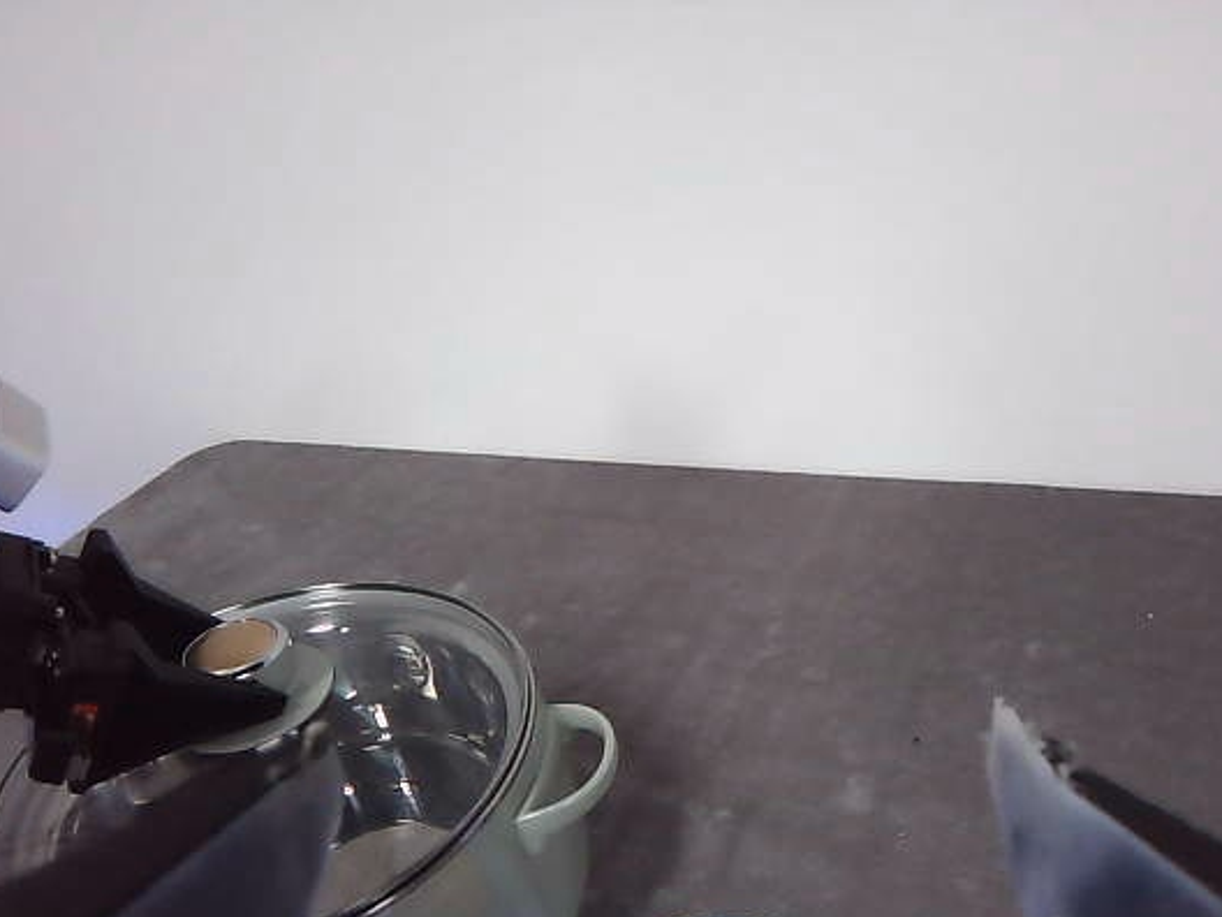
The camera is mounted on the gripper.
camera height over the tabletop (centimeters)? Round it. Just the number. 45
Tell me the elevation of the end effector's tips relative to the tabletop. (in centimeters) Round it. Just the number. 35
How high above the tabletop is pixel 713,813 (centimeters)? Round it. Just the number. 0
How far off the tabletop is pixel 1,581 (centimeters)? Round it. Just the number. 25
